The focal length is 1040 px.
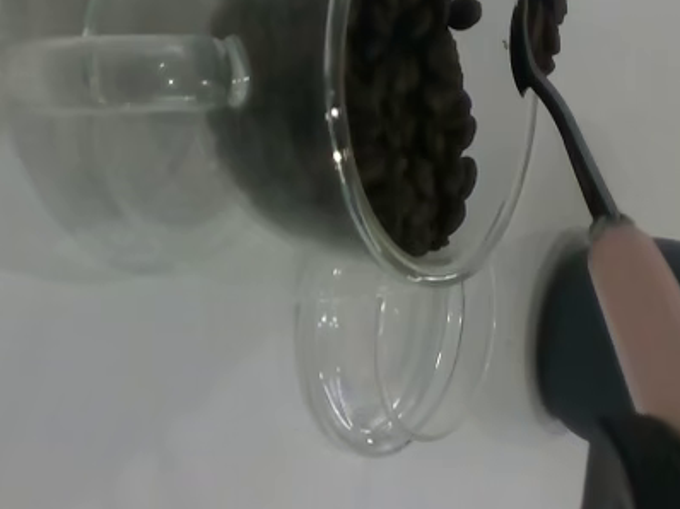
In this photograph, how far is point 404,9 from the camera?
22.1 cm

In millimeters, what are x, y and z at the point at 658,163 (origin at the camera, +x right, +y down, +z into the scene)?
(175, -50, 586)

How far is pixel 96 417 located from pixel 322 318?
9.6 centimetres

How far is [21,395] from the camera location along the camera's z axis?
0.242 meters

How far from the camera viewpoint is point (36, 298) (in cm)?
24.4

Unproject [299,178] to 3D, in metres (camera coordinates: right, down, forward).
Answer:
(-0.008, -0.015, 0.212)

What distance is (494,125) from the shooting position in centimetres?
25.6

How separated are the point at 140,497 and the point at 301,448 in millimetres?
69

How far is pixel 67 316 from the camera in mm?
252

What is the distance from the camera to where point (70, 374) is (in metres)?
0.254

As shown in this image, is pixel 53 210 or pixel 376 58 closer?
pixel 376 58

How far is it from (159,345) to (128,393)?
16 mm

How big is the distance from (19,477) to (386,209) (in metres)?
0.108

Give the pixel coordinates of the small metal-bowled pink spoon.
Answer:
(650, 344)

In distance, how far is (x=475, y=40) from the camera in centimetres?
25.0

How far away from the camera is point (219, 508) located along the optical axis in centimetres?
30.2

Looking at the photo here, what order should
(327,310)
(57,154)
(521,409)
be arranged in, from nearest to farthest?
(57,154), (327,310), (521,409)

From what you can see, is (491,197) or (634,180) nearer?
(491,197)
